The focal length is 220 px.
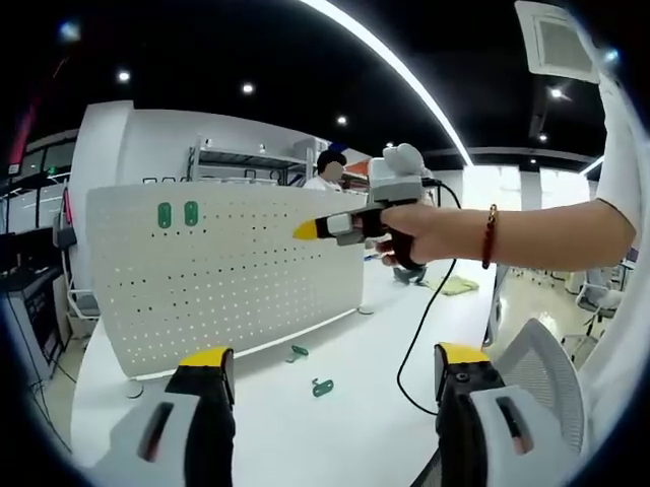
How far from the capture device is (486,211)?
0.572 ft

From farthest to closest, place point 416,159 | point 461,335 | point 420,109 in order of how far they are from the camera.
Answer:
point 420,109 > point 461,335 > point 416,159

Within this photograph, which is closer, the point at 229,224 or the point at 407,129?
the point at 229,224

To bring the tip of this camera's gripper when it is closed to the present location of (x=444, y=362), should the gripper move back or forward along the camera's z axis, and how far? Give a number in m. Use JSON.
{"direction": "back", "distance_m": 0.042}

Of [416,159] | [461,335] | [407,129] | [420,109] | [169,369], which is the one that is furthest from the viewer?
[407,129]

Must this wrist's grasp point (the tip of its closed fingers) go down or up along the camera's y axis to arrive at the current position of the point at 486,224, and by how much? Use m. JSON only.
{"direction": "up", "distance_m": 0.073}

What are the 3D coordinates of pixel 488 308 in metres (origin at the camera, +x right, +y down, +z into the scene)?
(0.577, 0.221, 0.608)

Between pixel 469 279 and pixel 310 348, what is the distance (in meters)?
0.947

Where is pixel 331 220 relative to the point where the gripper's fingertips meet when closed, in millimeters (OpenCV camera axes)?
(4, -85, 143)

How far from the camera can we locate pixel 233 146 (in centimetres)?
251.9

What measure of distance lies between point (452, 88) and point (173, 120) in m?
3.828

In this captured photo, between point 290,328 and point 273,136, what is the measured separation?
10.590 feet

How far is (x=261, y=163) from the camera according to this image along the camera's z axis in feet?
8.771

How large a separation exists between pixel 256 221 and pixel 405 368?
43.6cm

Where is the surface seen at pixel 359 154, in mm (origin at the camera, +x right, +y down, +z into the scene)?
(640, -2106, 4472)

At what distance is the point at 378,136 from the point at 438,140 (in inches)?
57.18

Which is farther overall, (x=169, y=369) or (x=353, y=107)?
(x=353, y=107)

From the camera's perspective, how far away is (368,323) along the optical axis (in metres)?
0.597

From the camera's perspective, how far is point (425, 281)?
0.972m

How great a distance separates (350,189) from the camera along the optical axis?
4.032m

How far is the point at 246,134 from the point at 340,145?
201.5cm

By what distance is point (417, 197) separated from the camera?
0.765ft

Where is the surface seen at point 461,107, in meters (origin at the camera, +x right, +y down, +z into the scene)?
(2.152, -2.324, 2.455)

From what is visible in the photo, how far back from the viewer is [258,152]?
7.493 ft

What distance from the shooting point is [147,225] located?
0.264 meters

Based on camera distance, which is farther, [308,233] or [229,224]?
[229,224]

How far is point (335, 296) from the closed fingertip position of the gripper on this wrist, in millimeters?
499
